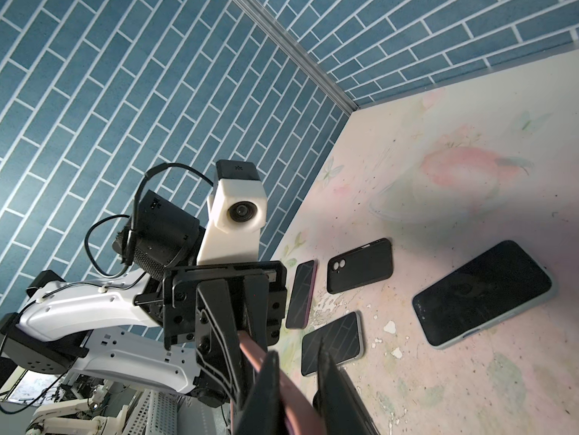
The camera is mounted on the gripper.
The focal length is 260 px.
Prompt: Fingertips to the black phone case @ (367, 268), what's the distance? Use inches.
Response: 16.1

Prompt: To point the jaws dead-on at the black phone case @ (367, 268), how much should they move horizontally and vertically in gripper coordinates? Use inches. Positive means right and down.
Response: (5.4, 8.2)

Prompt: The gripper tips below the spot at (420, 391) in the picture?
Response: no

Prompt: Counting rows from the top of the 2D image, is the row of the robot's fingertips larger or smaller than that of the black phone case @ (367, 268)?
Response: larger

